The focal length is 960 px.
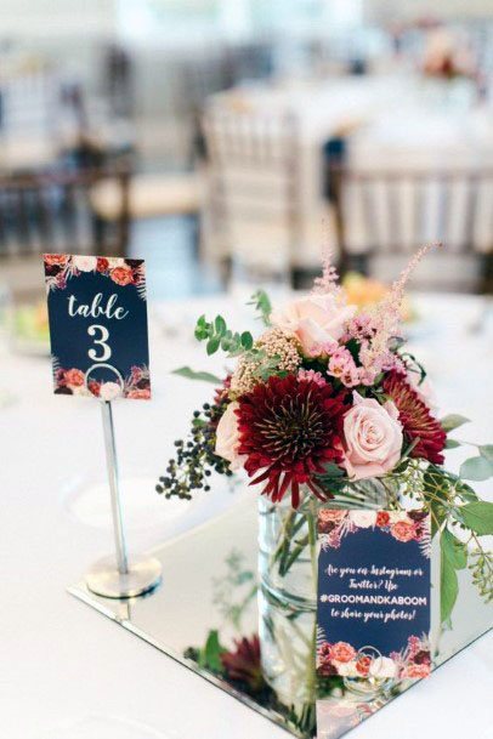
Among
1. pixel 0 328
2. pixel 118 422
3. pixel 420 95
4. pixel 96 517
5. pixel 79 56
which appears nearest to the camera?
pixel 96 517

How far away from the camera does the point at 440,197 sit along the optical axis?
2.87 m

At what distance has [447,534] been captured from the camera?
3.02 ft

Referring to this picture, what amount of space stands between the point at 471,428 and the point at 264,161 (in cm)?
243

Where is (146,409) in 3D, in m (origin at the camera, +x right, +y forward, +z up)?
(-0.17, 1.66, -0.07)

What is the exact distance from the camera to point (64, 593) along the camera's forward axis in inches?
44.6

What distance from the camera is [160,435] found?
1569 mm

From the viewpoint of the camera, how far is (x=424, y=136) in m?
3.78

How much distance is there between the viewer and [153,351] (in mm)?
1900

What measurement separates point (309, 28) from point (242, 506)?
21.9 ft

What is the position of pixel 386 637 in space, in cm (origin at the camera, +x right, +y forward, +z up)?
(14, 95, -26)

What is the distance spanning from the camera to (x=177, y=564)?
1.19m

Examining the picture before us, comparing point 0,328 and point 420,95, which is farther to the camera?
point 420,95

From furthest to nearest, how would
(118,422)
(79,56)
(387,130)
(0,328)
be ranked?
(79,56), (387,130), (0,328), (118,422)

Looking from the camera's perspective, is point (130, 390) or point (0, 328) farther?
point (0, 328)

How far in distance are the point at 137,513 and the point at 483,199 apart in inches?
94.3

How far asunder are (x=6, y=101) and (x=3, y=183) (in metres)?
2.82

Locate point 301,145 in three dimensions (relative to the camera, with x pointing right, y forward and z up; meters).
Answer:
(0.22, 3.87, 0.90)

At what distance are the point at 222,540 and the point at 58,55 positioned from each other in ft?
21.3

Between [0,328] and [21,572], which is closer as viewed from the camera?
[21,572]

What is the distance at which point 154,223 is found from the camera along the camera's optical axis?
6.02 m

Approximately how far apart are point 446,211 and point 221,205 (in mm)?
1255

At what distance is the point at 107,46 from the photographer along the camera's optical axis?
704 cm
